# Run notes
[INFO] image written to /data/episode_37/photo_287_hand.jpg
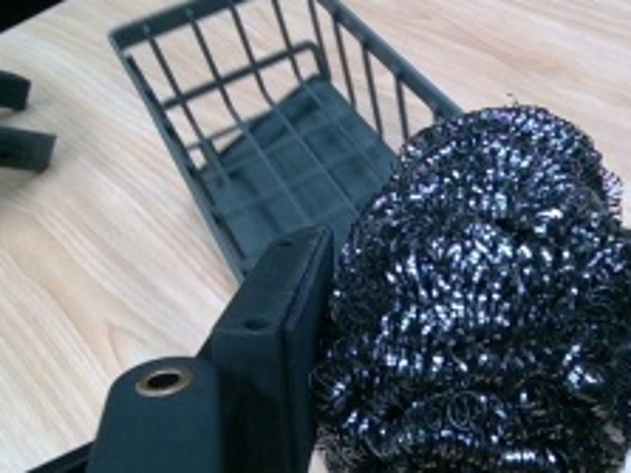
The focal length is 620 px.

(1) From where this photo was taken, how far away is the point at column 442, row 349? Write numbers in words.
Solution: seven centimetres
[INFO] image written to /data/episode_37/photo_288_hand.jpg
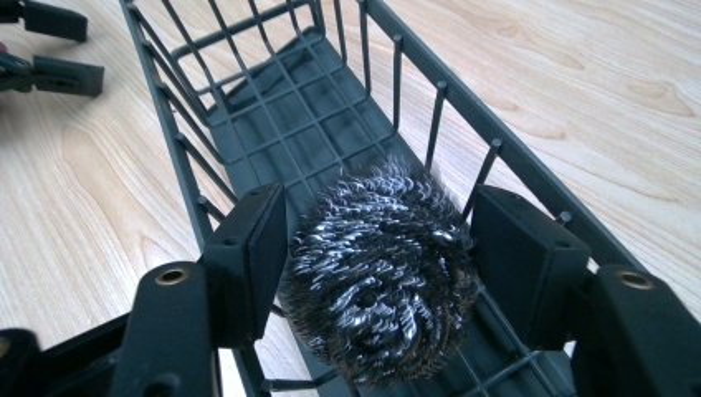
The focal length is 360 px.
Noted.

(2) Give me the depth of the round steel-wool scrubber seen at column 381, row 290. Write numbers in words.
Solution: ten centimetres
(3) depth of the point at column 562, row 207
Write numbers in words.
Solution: eight centimetres
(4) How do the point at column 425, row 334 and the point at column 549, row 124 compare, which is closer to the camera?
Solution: the point at column 425, row 334
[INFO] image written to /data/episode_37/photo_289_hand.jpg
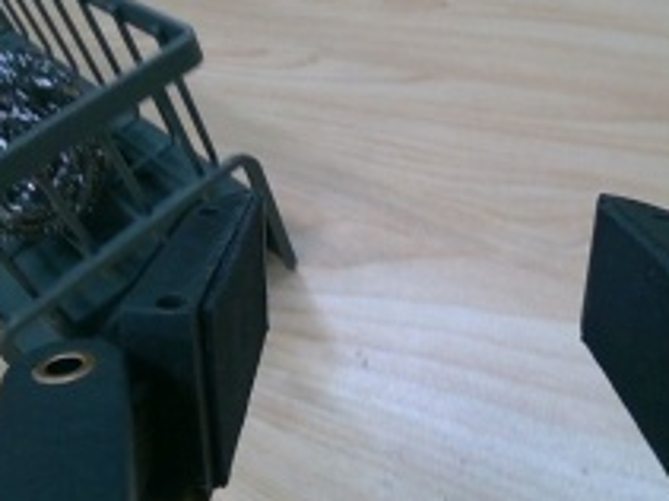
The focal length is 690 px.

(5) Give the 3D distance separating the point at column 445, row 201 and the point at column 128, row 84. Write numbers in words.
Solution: thirteen centimetres
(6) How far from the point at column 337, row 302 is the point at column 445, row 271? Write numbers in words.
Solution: four centimetres
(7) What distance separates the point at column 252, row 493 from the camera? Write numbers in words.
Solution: twenty-one centimetres
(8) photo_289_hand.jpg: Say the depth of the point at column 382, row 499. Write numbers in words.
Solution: twenty centimetres
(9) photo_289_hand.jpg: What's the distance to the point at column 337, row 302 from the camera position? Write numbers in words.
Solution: twenty-five centimetres
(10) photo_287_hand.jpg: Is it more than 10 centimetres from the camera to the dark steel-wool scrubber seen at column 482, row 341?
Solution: no
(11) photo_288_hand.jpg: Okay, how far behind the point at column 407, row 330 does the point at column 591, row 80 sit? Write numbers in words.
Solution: fourteen centimetres
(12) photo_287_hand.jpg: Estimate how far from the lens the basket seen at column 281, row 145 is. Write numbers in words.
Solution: thirty-two centimetres
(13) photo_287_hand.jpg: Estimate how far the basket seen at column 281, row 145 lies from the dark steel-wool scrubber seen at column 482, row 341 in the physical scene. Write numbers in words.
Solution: twenty-five centimetres
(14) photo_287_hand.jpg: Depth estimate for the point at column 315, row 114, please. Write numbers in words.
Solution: thirty-two centimetres
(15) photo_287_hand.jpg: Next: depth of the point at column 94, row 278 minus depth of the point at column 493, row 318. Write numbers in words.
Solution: twenty-six centimetres
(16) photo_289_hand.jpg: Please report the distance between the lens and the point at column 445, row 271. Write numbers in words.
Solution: twenty-four centimetres
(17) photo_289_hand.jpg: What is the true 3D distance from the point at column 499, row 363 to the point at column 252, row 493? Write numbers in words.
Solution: eight centimetres
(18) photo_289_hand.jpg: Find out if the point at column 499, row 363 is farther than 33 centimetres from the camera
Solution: no
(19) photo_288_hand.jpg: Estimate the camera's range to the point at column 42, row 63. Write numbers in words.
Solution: twenty-four centimetres
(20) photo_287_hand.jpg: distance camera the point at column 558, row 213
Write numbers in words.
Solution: eight centimetres
